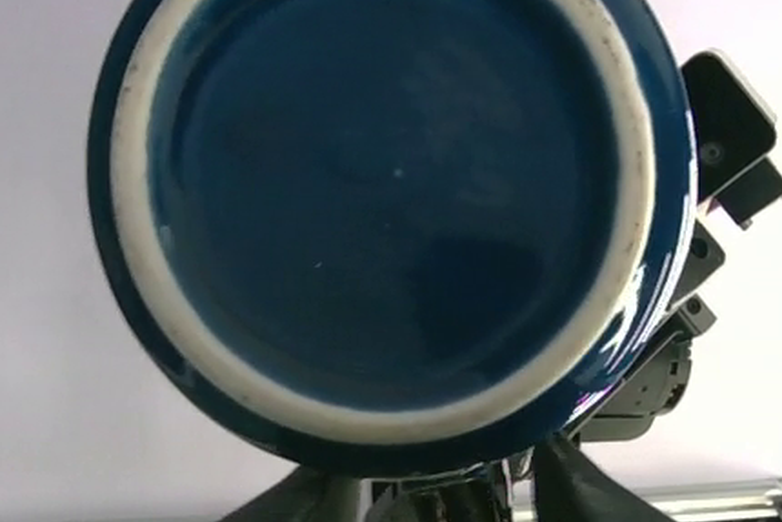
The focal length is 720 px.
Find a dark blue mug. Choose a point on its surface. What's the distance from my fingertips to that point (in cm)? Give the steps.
Where the fingertips would meet: at (444, 446), depth ≈ 14.9 cm
Dark blue mug: at (391, 171), depth ≈ 9.9 cm
Forward = object depth - fingertip depth = 9.9 - 14.9 = -5.0 cm
Right of the fingertips ≈ -0.6 cm
Down from the fingertips ≈ -4.4 cm
Distance = √(forward² + right² + down²) = √((-5.0)² + (-0.6)² + (-4.4)²) = 6.7 cm
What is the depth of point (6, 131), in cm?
55.4
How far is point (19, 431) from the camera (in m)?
0.668
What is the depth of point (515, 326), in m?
0.099
